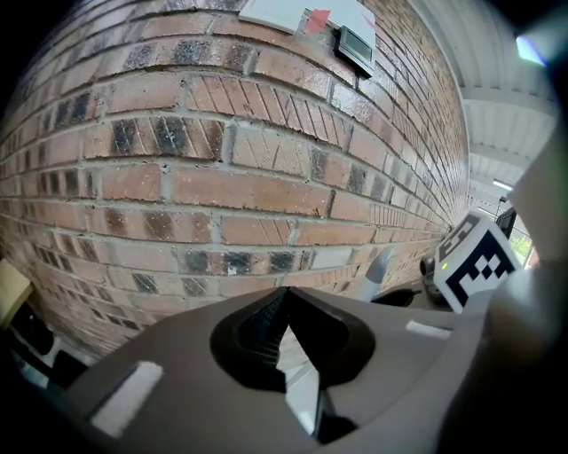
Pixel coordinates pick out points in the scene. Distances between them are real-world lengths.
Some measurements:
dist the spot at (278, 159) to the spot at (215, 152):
8.2 centimetres
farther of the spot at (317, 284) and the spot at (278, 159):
The spot at (317, 284)
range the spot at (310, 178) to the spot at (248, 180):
9.4 centimetres
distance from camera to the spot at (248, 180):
17.0 centimetres
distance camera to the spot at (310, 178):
19.9 centimetres
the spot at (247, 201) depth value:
18.0 centimetres
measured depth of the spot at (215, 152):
14.2 centimetres
